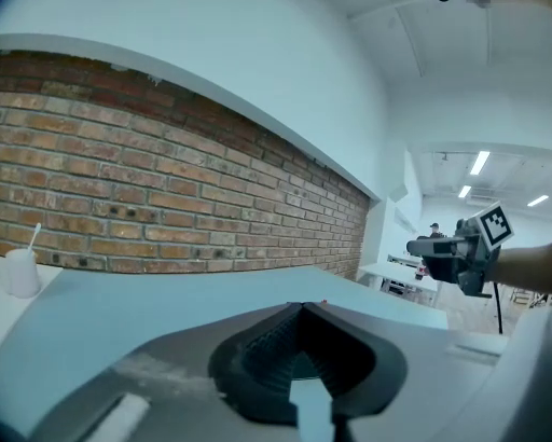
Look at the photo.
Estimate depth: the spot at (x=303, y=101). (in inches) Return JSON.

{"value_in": 24.2}

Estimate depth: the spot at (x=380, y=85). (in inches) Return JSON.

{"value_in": 44.9}

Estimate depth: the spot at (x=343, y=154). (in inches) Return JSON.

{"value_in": 33.4}

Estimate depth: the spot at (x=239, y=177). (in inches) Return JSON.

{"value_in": 25.4}

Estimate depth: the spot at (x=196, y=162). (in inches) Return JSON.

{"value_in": 21.1}

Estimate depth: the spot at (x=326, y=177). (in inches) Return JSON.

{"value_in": 38.6}

